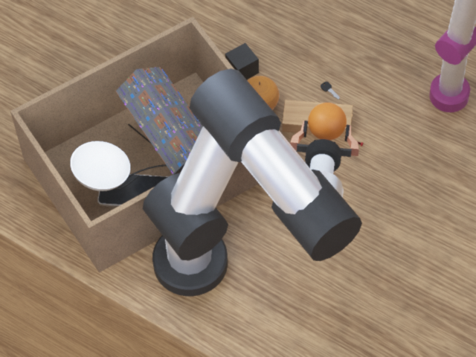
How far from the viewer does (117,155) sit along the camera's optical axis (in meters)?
2.896

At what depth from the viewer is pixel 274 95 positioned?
2.983 m

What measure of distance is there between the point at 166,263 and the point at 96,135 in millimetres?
341

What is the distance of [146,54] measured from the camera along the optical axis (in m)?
2.936

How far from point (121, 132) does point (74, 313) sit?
2.982ft

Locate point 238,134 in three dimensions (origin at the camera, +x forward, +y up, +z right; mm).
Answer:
(2476, 71, 1)

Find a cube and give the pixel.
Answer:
(243, 60)

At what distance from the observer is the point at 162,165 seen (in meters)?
2.885

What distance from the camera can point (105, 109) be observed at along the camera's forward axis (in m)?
2.997

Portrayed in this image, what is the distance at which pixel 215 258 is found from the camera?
2.820 meters

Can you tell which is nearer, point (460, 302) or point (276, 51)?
point (460, 302)

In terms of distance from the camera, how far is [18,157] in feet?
9.808

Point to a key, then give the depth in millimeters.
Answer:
(328, 88), 3050 millimeters

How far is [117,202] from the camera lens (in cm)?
291.6

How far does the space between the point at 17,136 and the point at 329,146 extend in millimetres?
629

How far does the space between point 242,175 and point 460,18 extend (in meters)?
0.499

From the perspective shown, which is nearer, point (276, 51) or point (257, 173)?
point (257, 173)

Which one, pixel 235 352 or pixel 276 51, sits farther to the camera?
pixel 276 51

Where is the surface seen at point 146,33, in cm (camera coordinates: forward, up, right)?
(313.8, 29.8, -18.9)
